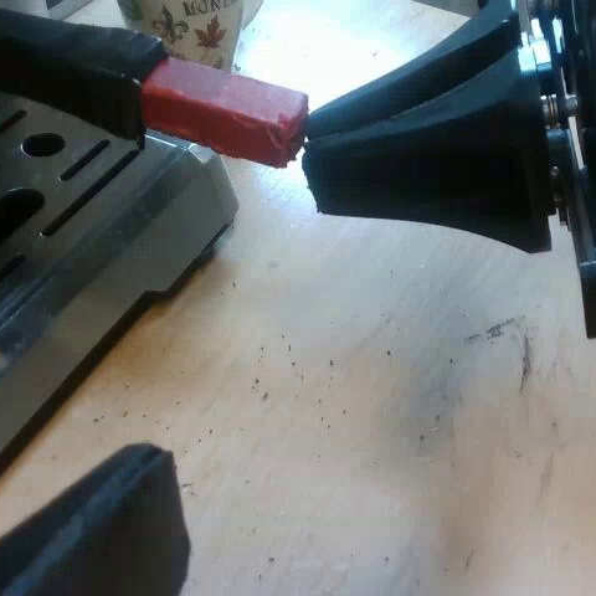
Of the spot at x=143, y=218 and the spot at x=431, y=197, the spot at x=143, y=218 is lower.
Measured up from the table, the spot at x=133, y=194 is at 5.5 cm.
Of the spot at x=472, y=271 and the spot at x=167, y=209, the spot at x=167, y=209 is higher.
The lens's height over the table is 28.5 cm.
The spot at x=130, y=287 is 3.3 cm above the table.
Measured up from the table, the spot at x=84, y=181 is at 5.7 cm.
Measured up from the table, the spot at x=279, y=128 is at 15.7 cm.
